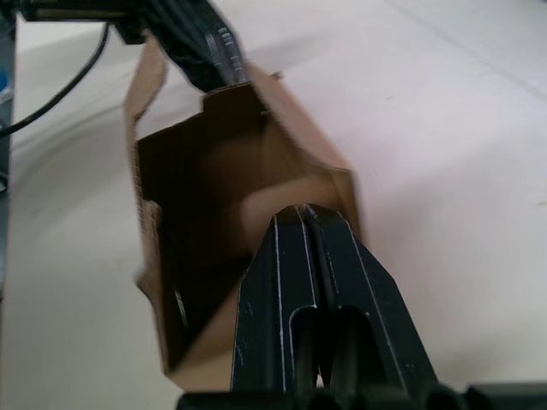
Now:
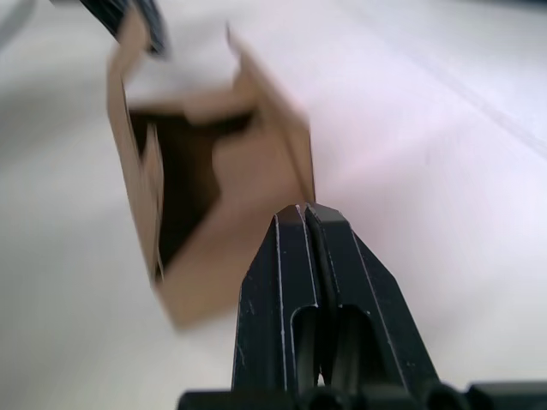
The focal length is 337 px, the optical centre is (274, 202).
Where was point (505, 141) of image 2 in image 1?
out of view
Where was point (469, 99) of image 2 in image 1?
out of view
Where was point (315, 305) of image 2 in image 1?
on the gripper
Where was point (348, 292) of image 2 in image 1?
on the gripper
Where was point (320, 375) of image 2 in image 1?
on the gripper
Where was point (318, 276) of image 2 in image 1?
on the gripper
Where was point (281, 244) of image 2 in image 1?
on the gripper
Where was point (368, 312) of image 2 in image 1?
on the gripper
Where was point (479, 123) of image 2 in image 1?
out of view
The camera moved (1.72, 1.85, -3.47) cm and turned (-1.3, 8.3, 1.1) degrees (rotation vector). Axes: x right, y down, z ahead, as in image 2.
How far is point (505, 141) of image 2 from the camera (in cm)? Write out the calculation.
Same point in image 1: out of view, so can't triangulate
Depth ≈ 23.9 cm
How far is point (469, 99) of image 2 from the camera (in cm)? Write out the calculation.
Same point in image 1: out of view, so can't triangulate
Depth ≈ 26.8 cm
